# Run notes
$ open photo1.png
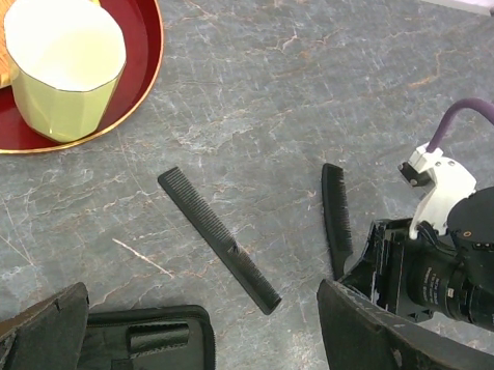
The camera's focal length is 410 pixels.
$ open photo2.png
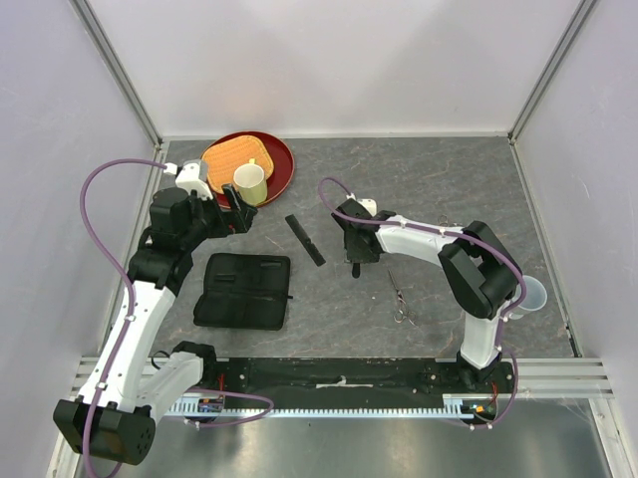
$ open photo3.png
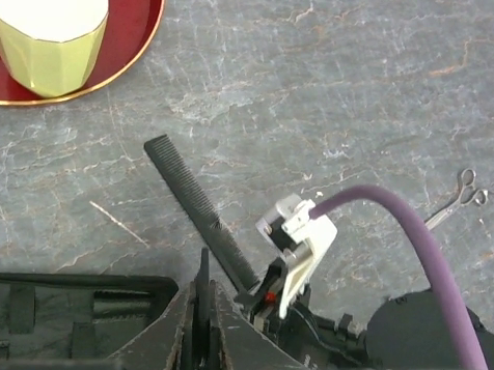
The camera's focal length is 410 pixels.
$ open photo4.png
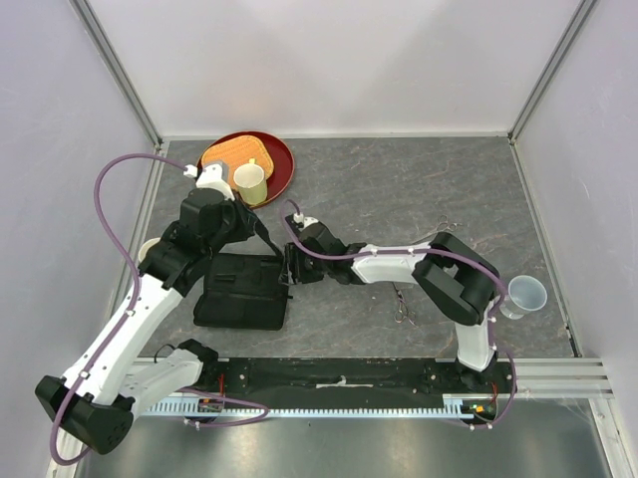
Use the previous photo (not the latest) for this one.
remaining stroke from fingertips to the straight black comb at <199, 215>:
8 inches
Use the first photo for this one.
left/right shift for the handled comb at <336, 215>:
right 6 inches
